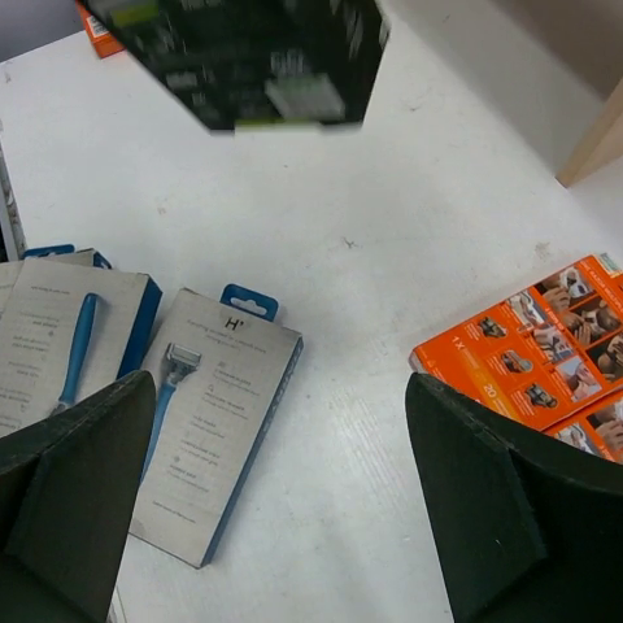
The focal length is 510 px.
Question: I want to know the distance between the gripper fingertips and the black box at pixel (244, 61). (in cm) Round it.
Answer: About 15 cm

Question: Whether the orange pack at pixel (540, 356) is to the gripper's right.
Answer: Yes

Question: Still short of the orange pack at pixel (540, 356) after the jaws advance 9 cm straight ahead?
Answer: Yes

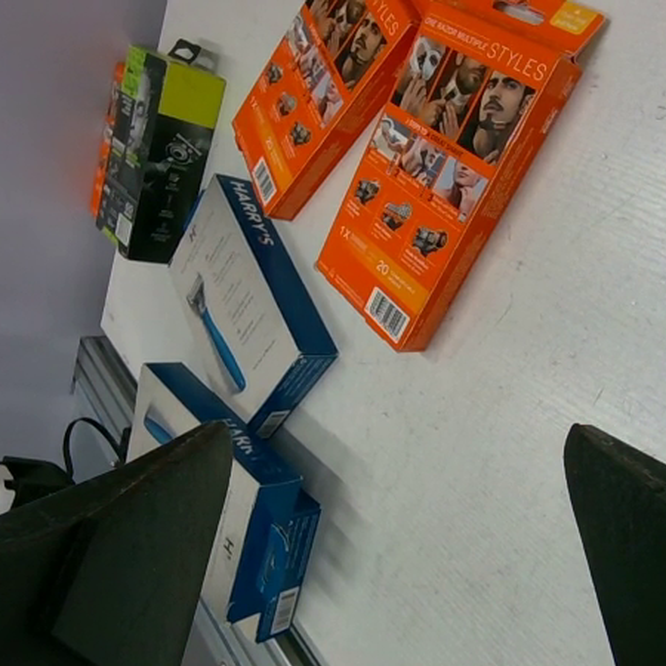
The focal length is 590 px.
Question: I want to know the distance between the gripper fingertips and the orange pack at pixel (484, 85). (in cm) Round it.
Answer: About 22 cm

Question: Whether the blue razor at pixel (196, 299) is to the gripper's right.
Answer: No

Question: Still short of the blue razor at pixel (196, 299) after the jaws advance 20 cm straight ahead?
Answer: Yes

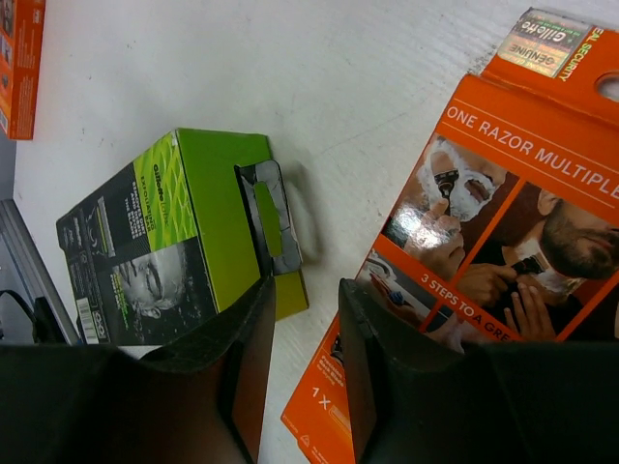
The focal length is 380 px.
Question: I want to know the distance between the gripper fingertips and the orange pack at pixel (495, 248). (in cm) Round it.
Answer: About 7 cm

